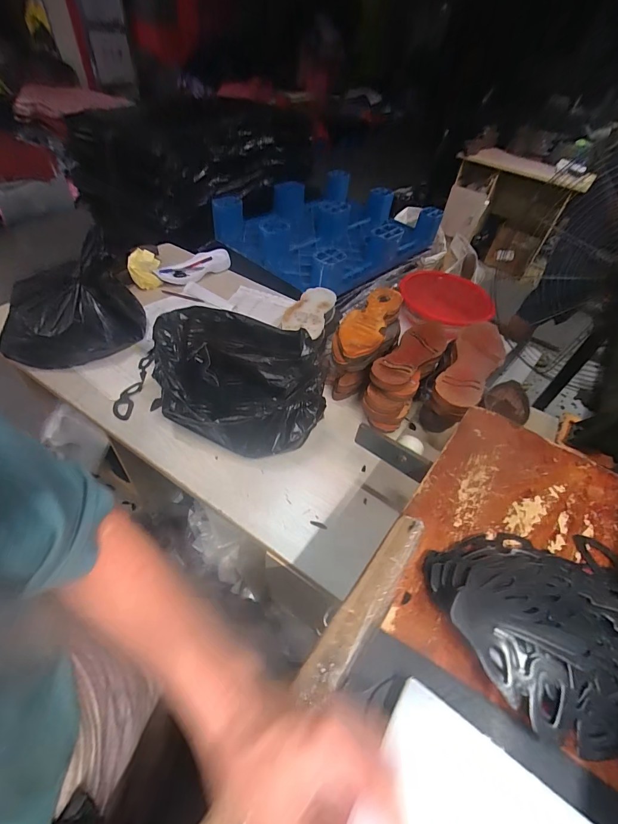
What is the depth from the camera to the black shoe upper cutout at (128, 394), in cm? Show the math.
Edges: (150, 349), (120, 420)
Actual size parallel to the image plane ≈ 18.4 cm
Apparent size = √((150 - 120)² + (420 - 349)²) = 77 px
Focal length ≈ 360 px
Depth = focal length · actual size / apparent size = 360 · 18.4 / 77 = 86.0 cm
